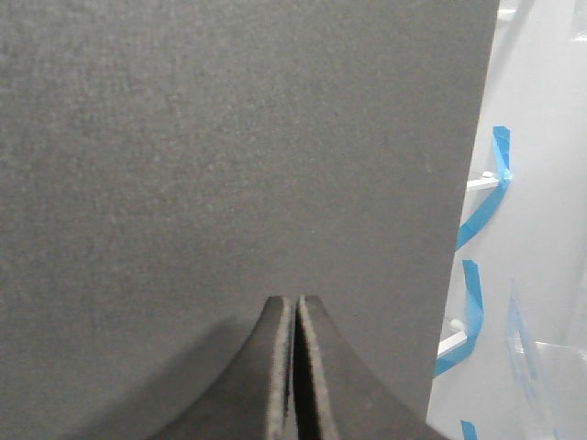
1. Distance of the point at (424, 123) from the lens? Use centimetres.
21.8cm.
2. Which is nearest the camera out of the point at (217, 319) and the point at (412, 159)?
The point at (217, 319).
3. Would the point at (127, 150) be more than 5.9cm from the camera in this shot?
Yes.
